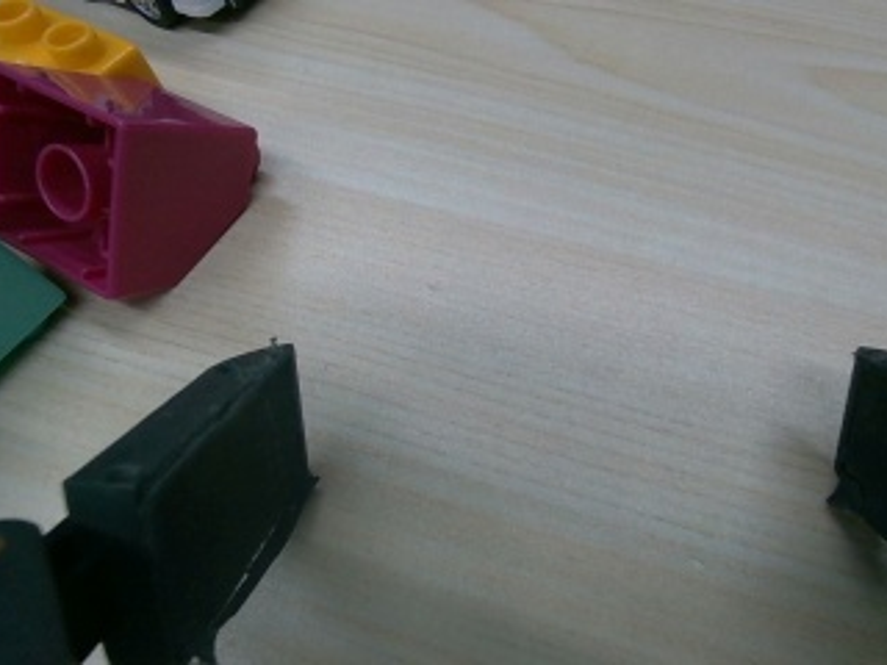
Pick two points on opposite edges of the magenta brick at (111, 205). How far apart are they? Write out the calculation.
Actual span: about 4.1 cm
Edge pixels: (100, 294), (128, 82)
Span in pixels = sqrt((128 - 100)^2 + (294 - 82)^2) = 214 px
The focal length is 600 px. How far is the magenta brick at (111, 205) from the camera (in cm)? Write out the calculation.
Depth = focal length * actual span / span in pixels = 600 * 4.1 / 214 = 11.5 cm
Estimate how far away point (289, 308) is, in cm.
11.5
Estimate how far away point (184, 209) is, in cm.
11.1
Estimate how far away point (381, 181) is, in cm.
12.9
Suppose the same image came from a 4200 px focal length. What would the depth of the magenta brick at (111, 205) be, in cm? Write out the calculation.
Depth = focal length * actual span / span in pixels = 4200 * 4.1 / 214 = 80.5 cm
